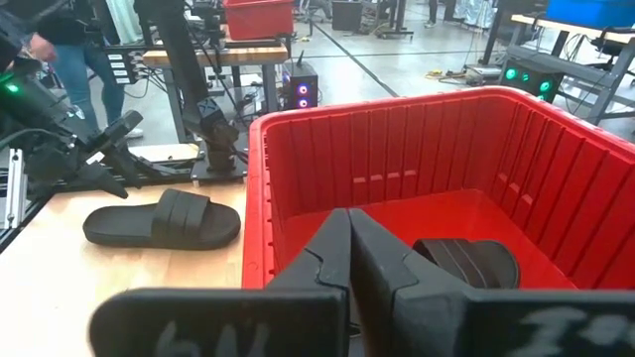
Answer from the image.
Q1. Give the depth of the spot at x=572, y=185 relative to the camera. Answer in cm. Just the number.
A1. 43.4

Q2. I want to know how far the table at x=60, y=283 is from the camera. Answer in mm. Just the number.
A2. 484

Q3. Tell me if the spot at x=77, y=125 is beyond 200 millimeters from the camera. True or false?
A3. true

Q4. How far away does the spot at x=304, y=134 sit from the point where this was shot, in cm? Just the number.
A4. 52.7

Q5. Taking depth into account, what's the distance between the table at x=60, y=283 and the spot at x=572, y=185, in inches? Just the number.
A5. 29.9

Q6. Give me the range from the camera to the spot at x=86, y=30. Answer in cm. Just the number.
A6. 175.0

